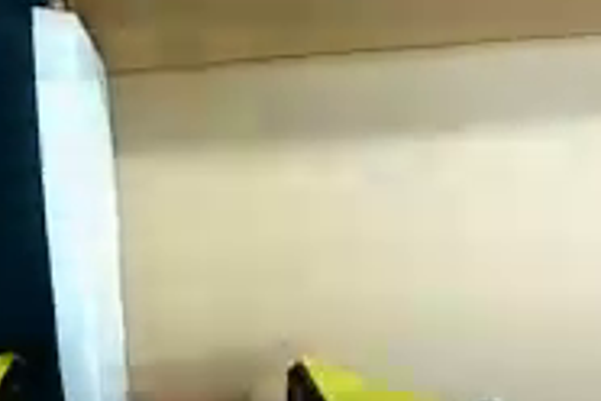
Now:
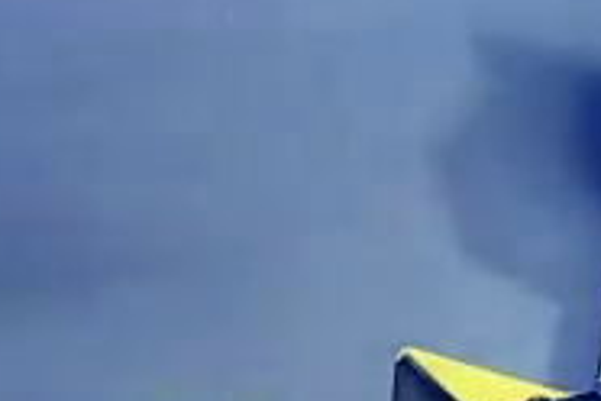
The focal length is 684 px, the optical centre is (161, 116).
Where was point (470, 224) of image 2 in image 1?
out of view
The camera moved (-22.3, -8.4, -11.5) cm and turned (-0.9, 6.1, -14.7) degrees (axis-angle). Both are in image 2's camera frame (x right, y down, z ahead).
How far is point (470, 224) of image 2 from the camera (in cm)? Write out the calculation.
In image 1: out of view, so can't triangulate
Estimated depth ≈ 23.5 cm
